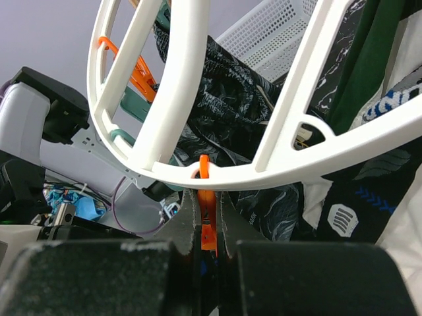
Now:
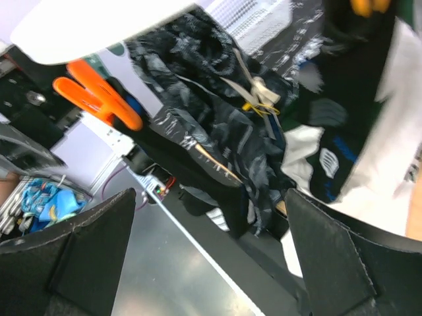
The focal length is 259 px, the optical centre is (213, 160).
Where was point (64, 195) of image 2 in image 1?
[85, 202]
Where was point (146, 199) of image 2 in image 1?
[162, 218]
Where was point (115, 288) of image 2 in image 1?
on the gripper
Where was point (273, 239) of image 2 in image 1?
hidden
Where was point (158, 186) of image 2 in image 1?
[176, 207]
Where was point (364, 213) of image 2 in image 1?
hidden
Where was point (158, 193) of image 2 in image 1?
[175, 215]
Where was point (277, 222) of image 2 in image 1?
hidden
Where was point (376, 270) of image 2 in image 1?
on the gripper
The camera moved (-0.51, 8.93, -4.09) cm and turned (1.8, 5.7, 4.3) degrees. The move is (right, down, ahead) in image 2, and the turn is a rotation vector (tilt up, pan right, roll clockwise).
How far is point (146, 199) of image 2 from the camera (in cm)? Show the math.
In image 1: (162, 218)
Lens distortion: small
Without the rotation = (162, 218) rotated by (-1.8, -5.7, -4.3) degrees = (139, 233)
Disparity in y = 233 − 199 = 34 px
Pixels from centre = 233 − 160 = 73 px
Depth = (focal length × move down − pixels from centre × move ahead) ÷ disparity = (259 × 8.93 − 73 × (-4.09)) ÷ 34 = (2312.87 − (-298.57)) ÷ 34 = 2611.44 ÷ 34 = 76.8 cm
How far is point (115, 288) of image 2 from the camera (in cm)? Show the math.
In image 1: it moves with the camera, so can't triangulate
Estimated depth ≈ 11.8 cm
